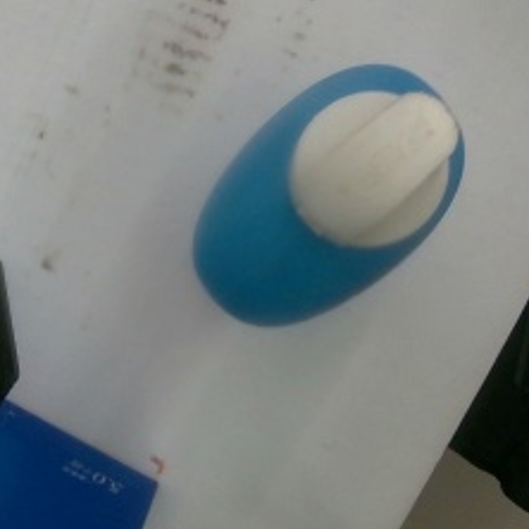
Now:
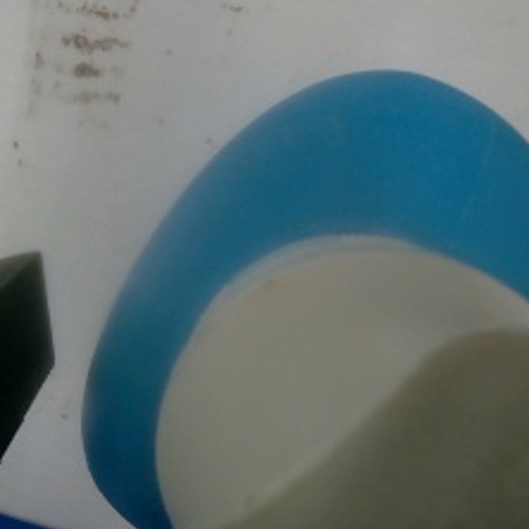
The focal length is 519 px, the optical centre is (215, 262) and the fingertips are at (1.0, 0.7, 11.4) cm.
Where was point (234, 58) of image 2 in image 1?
[283, 87]
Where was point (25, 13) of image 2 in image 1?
[140, 18]
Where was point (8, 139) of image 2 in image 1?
[102, 103]
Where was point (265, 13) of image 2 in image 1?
[312, 62]
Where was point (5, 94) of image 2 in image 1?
[110, 71]
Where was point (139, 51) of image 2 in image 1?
[217, 65]
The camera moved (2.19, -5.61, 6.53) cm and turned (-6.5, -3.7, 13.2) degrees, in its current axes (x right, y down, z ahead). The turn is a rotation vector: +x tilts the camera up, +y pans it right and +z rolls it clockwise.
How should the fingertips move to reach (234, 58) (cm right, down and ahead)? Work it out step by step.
Same point in image 1: (283, 87)
Lens distortion: small
Without the rotation = (283, 87) rotated by (6.5, 3.7, -13.2) degrees = (270, 1)
Parallax in y = 1 - 58 = -57 px
Pixels from centre = 1 - 262 = -261 px
Depth = (focal length * move down - pixels from centre * move ahead) / parallax = (519 * (-5.61) - (-261) * 6.53) / (-57) = (-2911.59 - (-1704.33)) / (-57) = -1207.26 / (-57) = 21.2 cm
Right of the camera = (x - centre x) * depth / focal length = (234 - 215) * 21.2 / 519 = 0.8 cm
Down from the camera = (y - centre y) * depth / focal length = (58 - 262) * 21.2 / 519 = -8.3 cm
From the fingertips = (right, down, depth) - fingertips = (0.8, -8.3, 21.2) - (1.0, 0.7, 11.4) = (-0.2, -9.0, 9.8) cm
Is that point where the fingertips would close? no
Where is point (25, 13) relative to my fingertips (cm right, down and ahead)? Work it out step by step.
Same point in image 1: (140, 18)
Lens distortion: small
Without the rotation = (140, 18) rotated by (6.5, 3.7, -13.2) degrees = (107, -33)
Parallax in x = 107 - 25 = 82 px
Pixels from centre = 107 - 215 = -108 px
Depth = (focal length * move right - pixels from centre * move ahead) / parallax = (519 * 2.19 - (-108) * 6.53) / 82 = (1136.61 - (-705.24)) / 82 = 1841.85 / 82 = 22.5 cm
Right of the camera: about -8.3 cm
Down from the camera: about -10.9 cm
From the fingertips = (right, down, depth) - fingertips = (-8.3, -10.9, 22.5) - (1.0, 0.7, 11.4) = (-9.3, -11.6, 11.1) cm
Is that point where the fingertips would close? no
